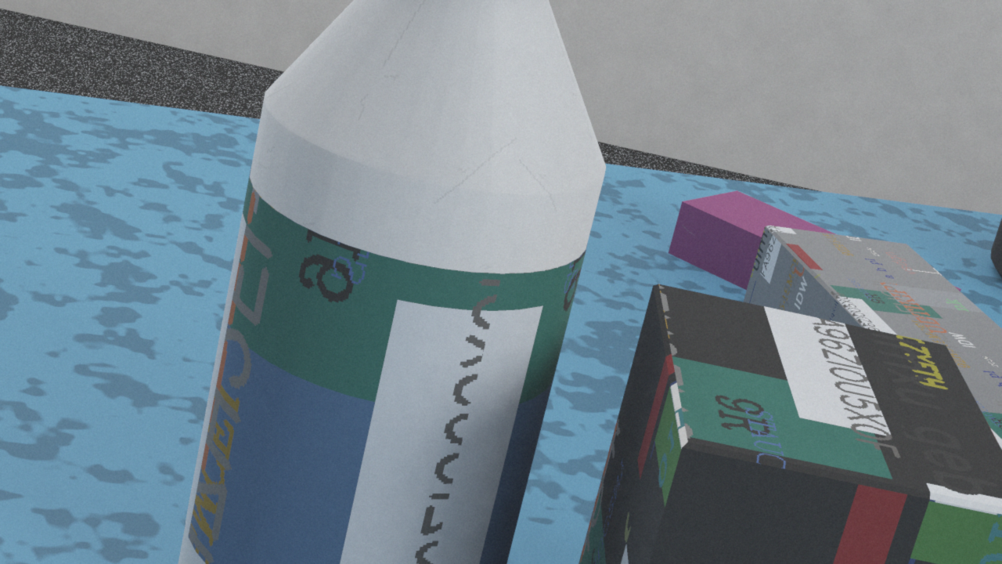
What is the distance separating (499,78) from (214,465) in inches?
3.43

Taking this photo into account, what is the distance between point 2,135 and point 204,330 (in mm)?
137

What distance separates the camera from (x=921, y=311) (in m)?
0.500

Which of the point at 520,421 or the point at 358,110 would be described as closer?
the point at 358,110

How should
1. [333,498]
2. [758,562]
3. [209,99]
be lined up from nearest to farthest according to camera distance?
[758,562]
[333,498]
[209,99]

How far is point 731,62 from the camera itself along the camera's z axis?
331.4 cm

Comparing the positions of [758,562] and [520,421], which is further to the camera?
[520,421]

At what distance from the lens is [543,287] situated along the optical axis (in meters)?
0.324

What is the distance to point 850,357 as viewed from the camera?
0.341 meters

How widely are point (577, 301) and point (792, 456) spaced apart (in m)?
0.260

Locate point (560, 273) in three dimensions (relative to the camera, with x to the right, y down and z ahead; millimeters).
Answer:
(10, -1, 327)

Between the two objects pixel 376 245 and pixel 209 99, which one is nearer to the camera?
pixel 376 245

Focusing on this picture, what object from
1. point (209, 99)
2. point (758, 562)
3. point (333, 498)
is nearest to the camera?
point (758, 562)

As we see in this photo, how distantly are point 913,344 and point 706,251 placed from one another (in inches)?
9.80

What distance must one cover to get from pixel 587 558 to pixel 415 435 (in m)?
0.059

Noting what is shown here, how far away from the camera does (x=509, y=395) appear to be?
330 mm

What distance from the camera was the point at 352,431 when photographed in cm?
32.3

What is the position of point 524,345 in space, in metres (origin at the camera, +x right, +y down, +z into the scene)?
(0.004, 0.011, 0.327)

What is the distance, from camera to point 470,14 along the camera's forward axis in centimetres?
31.3

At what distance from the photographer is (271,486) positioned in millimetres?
331

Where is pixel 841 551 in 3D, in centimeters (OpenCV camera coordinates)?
(5.2, 4.1, 29.7)

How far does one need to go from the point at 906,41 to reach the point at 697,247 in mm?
2790

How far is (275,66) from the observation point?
333.9 centimetres
